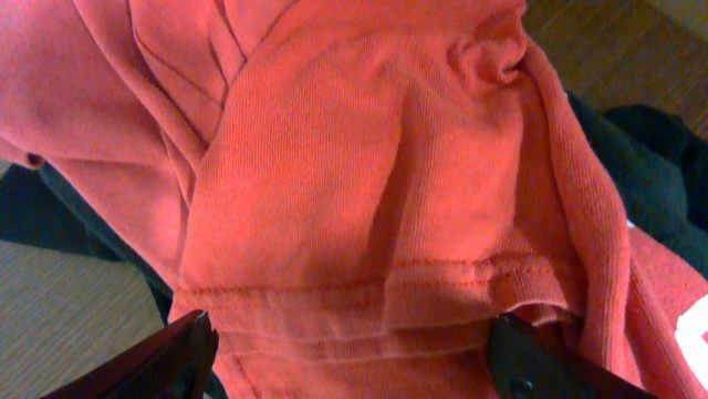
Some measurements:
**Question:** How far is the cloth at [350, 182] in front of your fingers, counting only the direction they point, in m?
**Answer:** around 0.03 m

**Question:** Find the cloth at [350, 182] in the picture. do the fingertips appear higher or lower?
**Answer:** lower

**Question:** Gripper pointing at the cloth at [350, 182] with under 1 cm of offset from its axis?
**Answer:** no

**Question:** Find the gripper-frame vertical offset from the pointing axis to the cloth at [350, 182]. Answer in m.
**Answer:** up: 0.03 m

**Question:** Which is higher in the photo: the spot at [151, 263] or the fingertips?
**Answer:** the spot at [151, 263]

